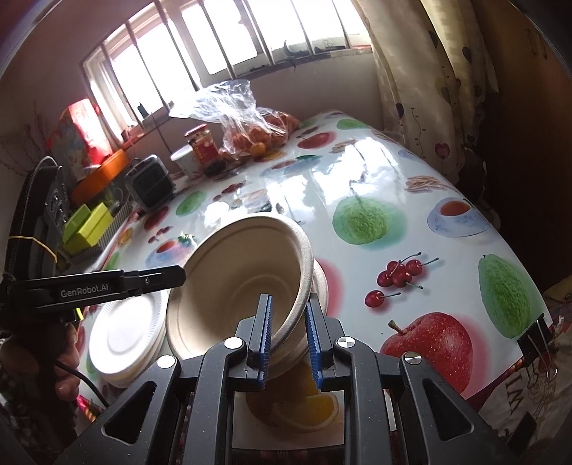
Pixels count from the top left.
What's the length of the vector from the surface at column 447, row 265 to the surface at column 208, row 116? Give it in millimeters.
622 millimeters
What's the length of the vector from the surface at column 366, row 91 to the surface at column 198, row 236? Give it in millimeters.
730 millimeters
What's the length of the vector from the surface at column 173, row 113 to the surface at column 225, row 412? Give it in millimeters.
681 millimeters
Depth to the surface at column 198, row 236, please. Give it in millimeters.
359 millimeters
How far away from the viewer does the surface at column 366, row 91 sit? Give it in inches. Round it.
24 inches
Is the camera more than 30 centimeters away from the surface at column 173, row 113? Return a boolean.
true
